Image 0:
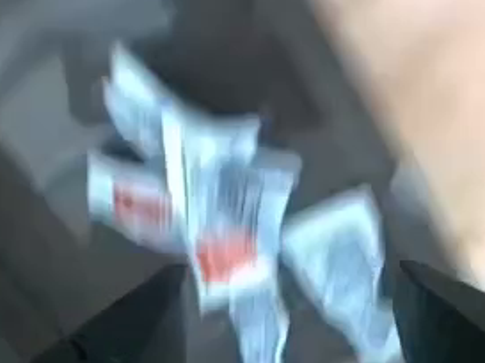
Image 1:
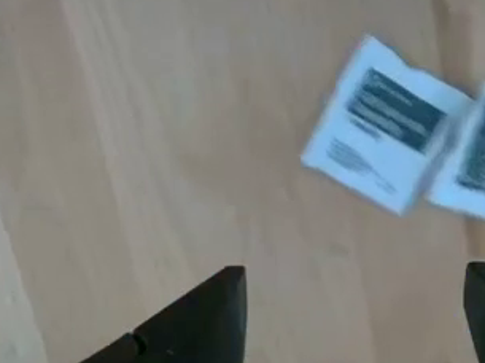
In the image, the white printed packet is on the right.
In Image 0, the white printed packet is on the left.
